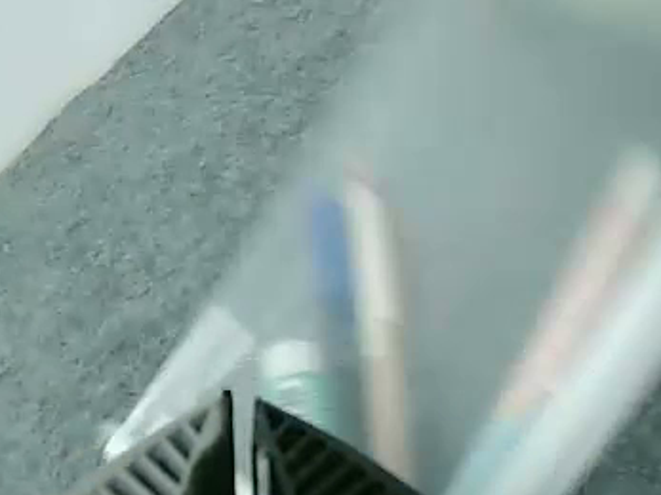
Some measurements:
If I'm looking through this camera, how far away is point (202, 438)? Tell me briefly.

That's 0.114 m.

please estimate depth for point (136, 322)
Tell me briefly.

0.336 m or so.

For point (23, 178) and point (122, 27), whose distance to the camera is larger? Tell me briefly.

It would be point (122, 27).

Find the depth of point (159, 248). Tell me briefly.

It's 0.357 m away.

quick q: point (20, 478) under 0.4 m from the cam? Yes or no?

Yes.

